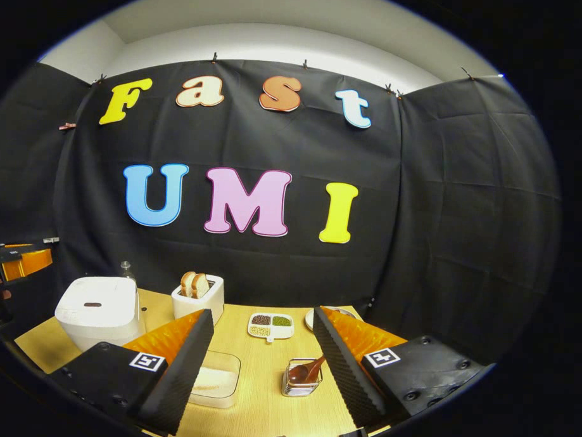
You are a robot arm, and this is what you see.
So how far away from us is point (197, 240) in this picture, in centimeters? 80.7 centimeters
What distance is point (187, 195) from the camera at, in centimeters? 78.1 centimeters
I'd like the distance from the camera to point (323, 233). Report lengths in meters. 0.910 meters
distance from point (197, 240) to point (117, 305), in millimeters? 516 millimeters
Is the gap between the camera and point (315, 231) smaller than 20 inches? no
